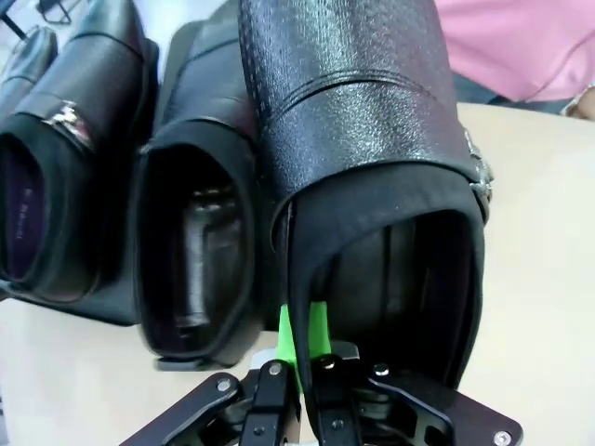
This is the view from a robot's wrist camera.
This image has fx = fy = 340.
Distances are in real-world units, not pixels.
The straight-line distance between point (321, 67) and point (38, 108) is 193 mm.
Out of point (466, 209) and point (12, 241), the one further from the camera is point (12, 241).
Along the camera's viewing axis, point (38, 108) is 161 mm out.
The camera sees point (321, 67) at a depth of 85 mm.
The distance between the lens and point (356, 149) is 76 mm.
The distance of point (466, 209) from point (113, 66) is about 240 mm.
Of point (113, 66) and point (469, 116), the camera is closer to point (113, 66).
